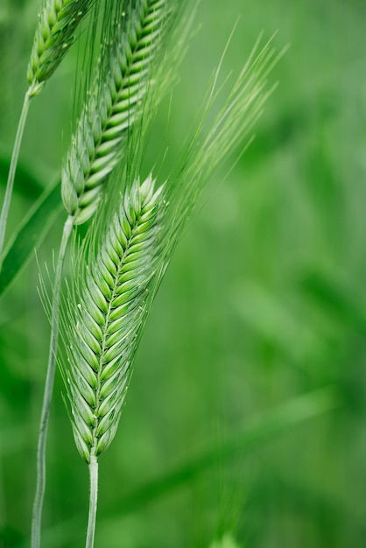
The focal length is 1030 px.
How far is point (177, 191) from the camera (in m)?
0.335
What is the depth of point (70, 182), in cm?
33.8
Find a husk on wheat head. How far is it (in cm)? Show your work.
Pixel: (110, 316)
Opposite edges: (81, 455), (150, 177)
Span in the image = sqrt((150 - 81)^2 + (455 - 177)^2) = 286 px
True span ≈ 9.0 cm
Depth = focal length * true span / span in the image = 1030 * 9.0 / 286 = 32.4 cm
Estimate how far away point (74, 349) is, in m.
0.329
